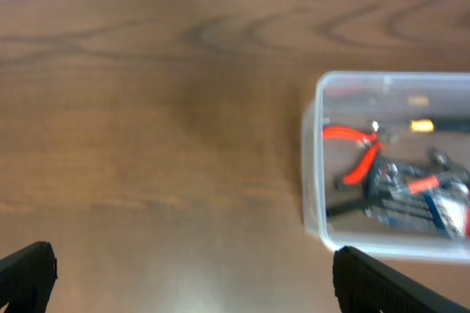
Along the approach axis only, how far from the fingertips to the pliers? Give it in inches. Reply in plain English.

Depth-wise, along the approach, the pliers lies in front of the fingers by 11.1 inches.

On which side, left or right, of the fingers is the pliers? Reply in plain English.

From the hand's current position, the pliers is to the right.

